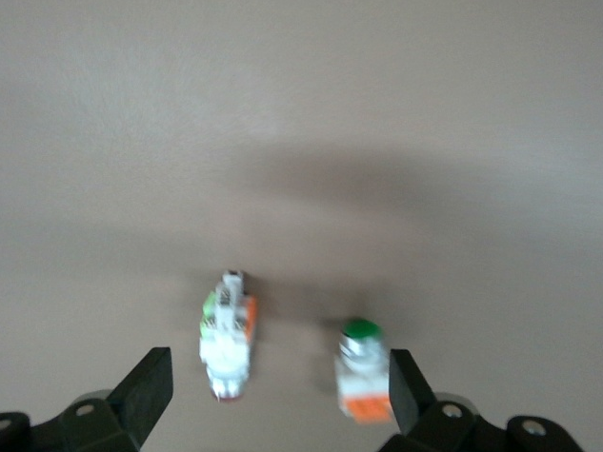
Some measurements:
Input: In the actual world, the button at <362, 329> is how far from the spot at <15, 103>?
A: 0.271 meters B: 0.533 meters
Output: A
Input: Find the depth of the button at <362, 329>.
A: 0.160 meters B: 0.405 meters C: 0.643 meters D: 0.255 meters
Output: D
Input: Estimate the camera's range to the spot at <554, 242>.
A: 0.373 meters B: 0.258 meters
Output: B
